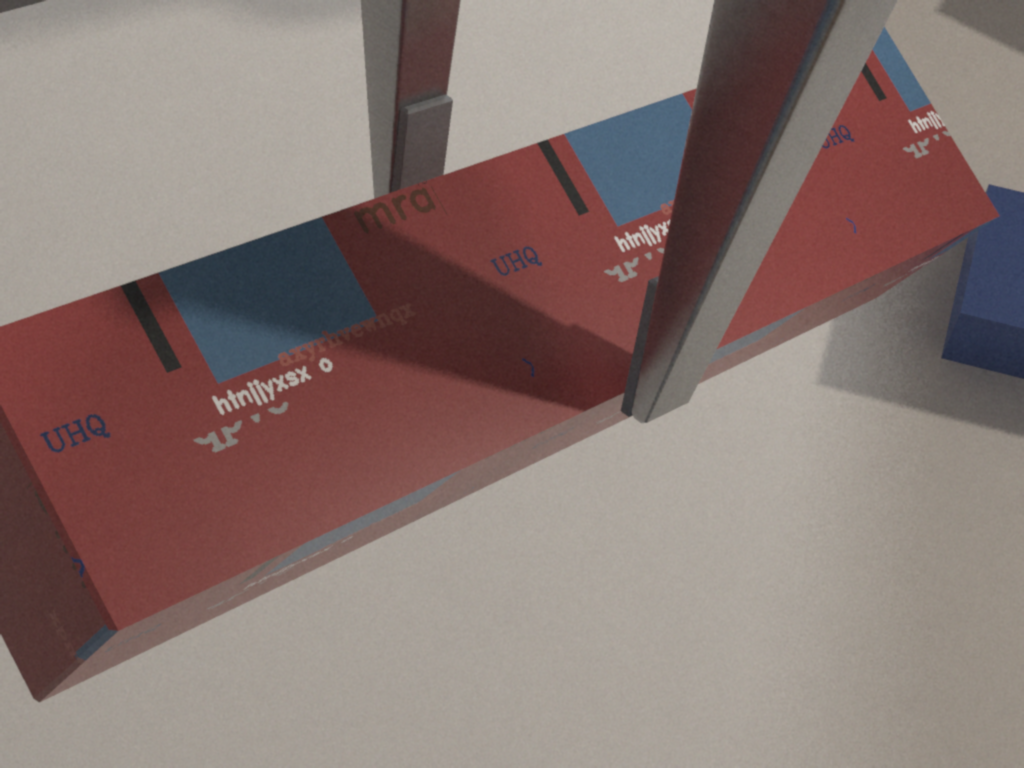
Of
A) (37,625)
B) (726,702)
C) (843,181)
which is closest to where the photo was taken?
(37,625)

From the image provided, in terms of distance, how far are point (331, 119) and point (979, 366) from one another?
0.229 meters

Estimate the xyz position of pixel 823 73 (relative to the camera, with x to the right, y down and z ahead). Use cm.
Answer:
(4.2, -4.1, 24.6)

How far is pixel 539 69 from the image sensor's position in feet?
2.083

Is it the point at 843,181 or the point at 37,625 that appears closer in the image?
the point at 37,625

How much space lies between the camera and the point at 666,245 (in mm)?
276

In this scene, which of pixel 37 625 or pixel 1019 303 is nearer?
pixel 37 625

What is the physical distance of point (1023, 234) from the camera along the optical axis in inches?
22.35

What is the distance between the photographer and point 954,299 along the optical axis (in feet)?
1.941

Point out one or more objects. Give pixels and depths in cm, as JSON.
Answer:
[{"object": "box", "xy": [398, 362], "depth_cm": 27.8}]

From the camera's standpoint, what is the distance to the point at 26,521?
0.249m

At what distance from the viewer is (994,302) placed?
0.558 meters

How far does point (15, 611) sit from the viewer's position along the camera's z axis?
263mm

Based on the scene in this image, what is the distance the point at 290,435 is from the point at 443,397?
0.027m

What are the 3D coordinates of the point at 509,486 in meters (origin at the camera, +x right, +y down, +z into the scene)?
(-0.001, 0.031, 0.568)

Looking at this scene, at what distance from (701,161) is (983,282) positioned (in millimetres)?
319

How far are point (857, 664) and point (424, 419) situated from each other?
299 millimetres

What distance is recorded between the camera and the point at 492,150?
0.621 metres
